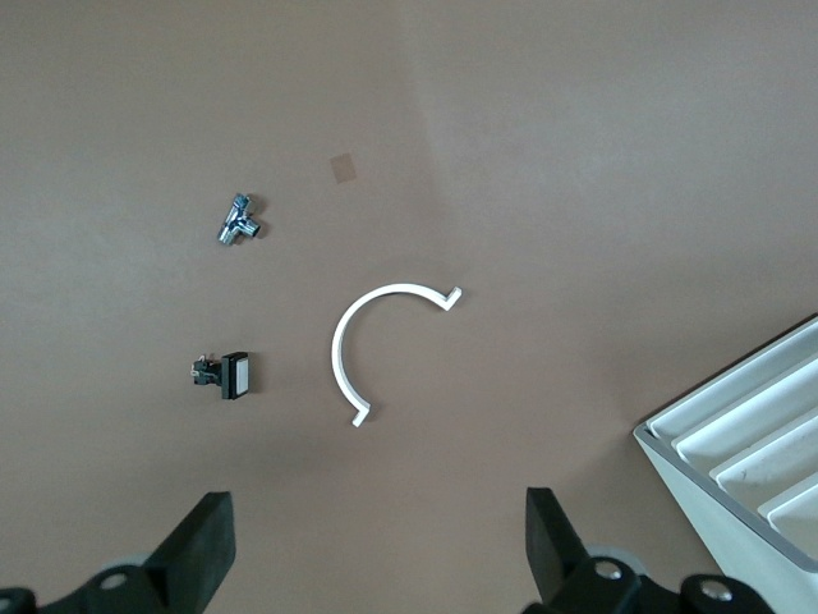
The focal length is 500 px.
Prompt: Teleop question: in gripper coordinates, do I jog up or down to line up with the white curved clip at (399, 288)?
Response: Up.

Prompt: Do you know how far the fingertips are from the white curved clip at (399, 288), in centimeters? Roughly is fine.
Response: Approximately 42cm.

